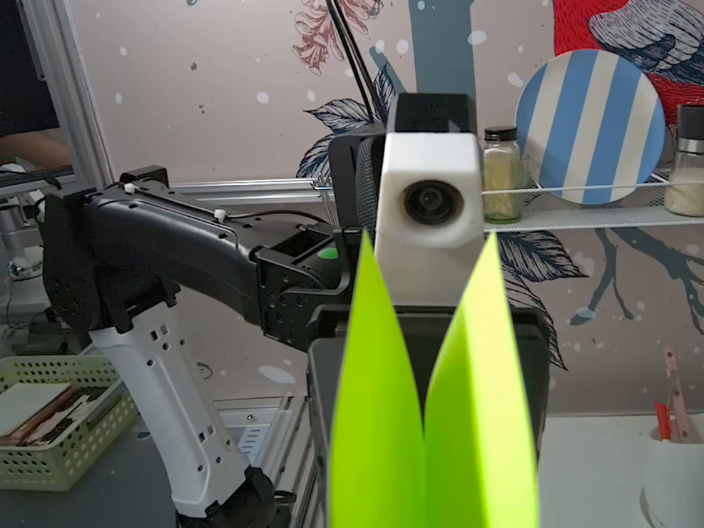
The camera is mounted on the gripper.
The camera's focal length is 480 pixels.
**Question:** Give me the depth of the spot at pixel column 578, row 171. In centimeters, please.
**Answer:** Approx. 61.3 centimeters

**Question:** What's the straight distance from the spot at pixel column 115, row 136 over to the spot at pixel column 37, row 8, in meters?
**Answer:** Approx. 0.168 meters

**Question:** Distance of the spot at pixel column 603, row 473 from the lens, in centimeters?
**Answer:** Approx. 63.2 centimeters

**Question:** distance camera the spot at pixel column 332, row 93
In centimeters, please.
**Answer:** Approx. 68.3 centimeters

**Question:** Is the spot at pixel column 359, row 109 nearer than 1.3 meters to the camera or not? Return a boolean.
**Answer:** True

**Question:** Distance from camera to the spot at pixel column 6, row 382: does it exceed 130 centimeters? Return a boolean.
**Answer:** False

